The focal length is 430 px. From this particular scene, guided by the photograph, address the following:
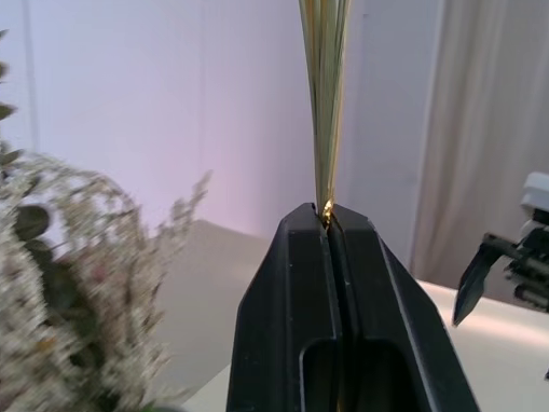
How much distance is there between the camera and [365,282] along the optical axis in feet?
0.223

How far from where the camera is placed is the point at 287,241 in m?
0.077

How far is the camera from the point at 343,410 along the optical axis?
0.219 ft

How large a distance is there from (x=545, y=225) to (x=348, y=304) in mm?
317

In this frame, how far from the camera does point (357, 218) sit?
0.269 feet

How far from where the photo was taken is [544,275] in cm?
32.4

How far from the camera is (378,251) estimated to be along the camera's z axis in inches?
2.89

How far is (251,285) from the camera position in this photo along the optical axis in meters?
0.071

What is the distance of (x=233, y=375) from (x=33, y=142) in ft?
2.282

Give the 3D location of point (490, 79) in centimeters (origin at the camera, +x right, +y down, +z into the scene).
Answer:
(63.9, -37.6, 122.4)

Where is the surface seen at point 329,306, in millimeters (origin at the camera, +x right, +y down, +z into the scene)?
(8, 15, 65)

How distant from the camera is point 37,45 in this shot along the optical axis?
0.632m

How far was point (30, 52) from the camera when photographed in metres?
0.625

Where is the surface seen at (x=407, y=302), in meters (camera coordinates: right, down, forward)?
(0.021, 0.015, 0.066)
